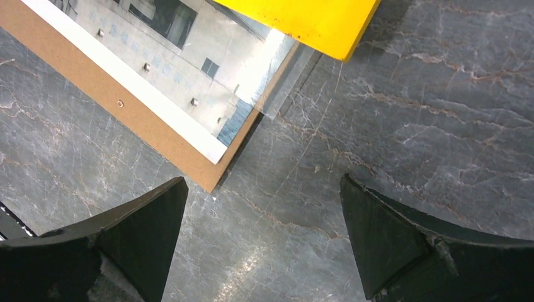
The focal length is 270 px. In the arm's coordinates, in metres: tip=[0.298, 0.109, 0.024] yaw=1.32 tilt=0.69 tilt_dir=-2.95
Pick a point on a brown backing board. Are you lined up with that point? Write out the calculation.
Brown backing board: pixel (22, 23)
Going straight down, the gripper lands at: (273, 170)
Offset right in the picture ~ -0.192 m
Offset up in the picture ~ 0.093 m
Picture right, in the arm's axes = (cos(yaw), sin(yaw)) = (cos(1.32), sin(1.32)) = (0.248, 0.969)
Picture up, in the arm's axes = (-sin(yaw), cos(yaw)) = (-0.969, 0.248)
Move = offset right * picture right + offset up * picture up = -0.192 * (0.248, 0.969) + 0.093 * (-0.969, 0.248) = (-0.138, -0.163) m
Target = tip + move = (0.298, 0.109) + (-0.138, -0.163) = (0.160, -0.054) m
Distance to move = sqrt((-0.138)**2 + (-0.163)**2) = 0.214 m
Lined up (within 0.02 m)? 0.214 >= 0.02, so no
